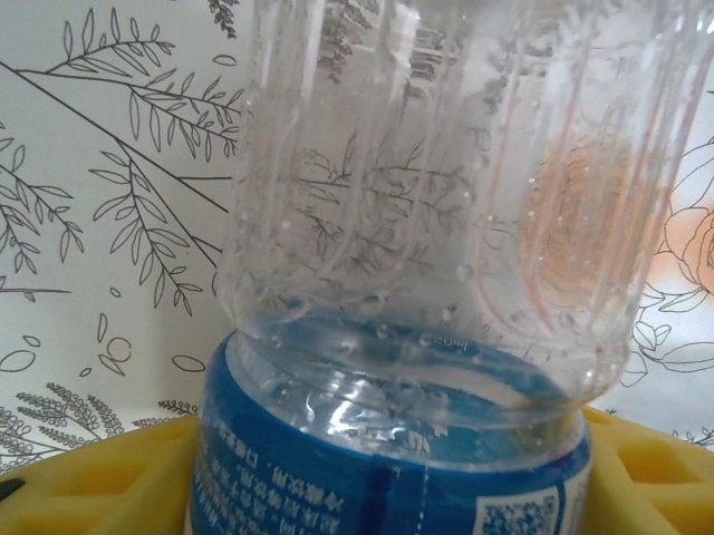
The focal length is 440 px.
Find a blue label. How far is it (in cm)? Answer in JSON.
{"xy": [269, 478], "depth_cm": 6.0}
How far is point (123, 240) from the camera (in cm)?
10.1
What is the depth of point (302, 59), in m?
0.099
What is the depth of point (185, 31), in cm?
9.6
